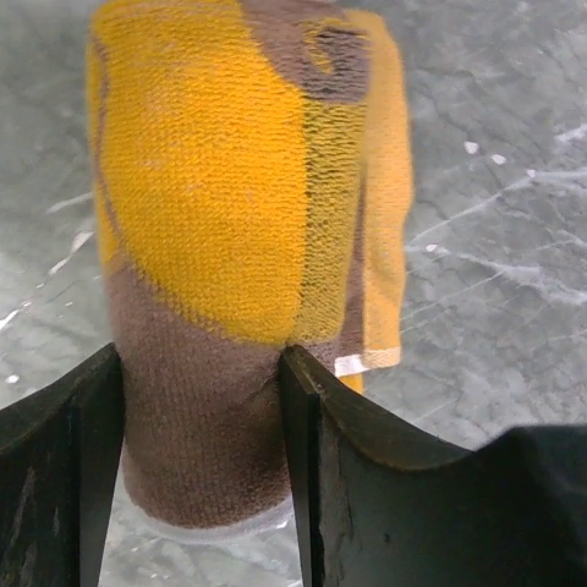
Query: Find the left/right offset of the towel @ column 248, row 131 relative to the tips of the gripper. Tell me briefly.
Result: Should be 1.1cm right.
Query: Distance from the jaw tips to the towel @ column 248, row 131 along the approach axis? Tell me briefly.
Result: Approx. 1.5cm.
